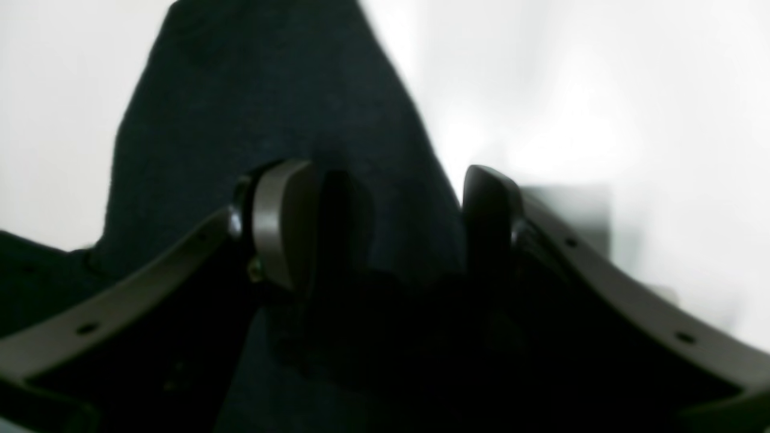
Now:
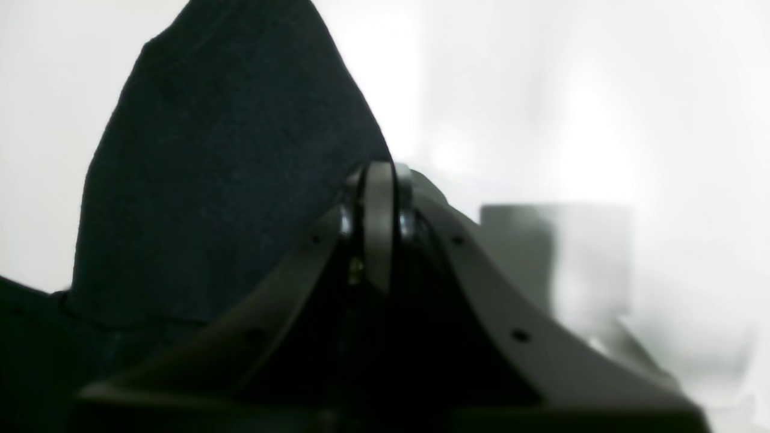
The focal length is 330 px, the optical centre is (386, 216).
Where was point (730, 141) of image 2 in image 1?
[750, 156]
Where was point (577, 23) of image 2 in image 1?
[621, 32]
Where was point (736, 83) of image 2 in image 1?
[763, 102]
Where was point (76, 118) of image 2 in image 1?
[106, 85]
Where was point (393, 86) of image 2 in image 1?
[434, 78]
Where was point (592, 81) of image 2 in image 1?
[628, 89]
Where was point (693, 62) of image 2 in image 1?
[725, 79]
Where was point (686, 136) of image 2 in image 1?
[710, 148]
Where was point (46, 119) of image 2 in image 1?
[74, 83]
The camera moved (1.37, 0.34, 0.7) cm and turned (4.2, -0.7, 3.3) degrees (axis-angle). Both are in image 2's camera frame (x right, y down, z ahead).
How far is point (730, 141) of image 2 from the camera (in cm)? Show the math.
In image 1: (750, 156)
Lens distortion: too large to triangulate
Estimated depth: about 8.5 cm
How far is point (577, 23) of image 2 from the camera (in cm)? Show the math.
In image 1: (621, 32)
Lens distortion: small
With the camera's turn undone = (621, 32) rotated by (-4.2, 0.7, -3.3) degrees = (608, 48)
Parallax in x = 608 - 577 = 31 px
Pixels from centre = 608 - 386 = 222 px
Depth = (focal length * move right - pixels from centre * move ahead) / parallax = (330 * 1.37 - 222 * 0.7) / 31 = (452.1 - 155.4) / 31 = 296.7 / 31 = 9.6 cm
